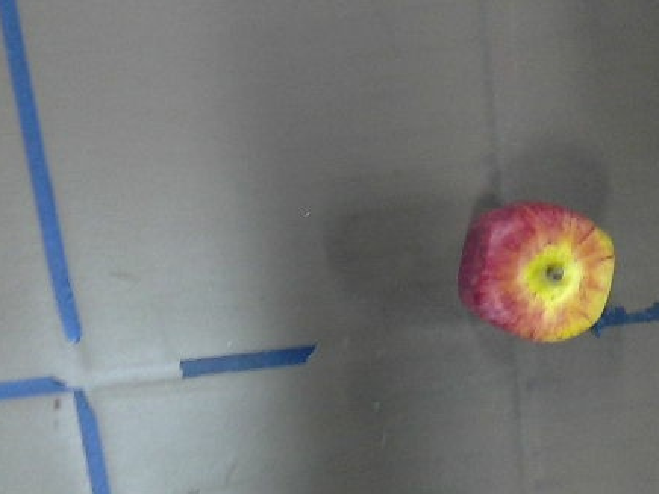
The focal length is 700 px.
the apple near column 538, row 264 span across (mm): 69
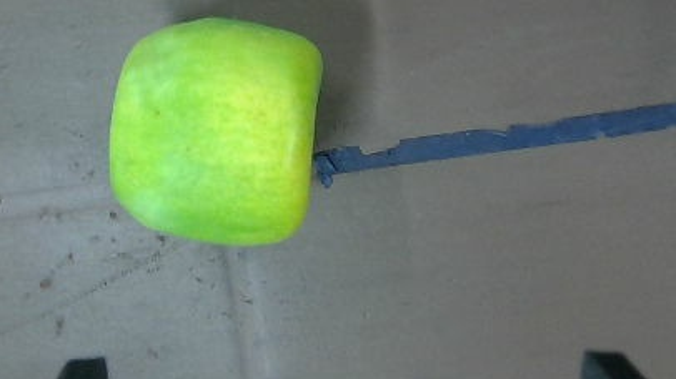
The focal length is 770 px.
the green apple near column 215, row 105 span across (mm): 64
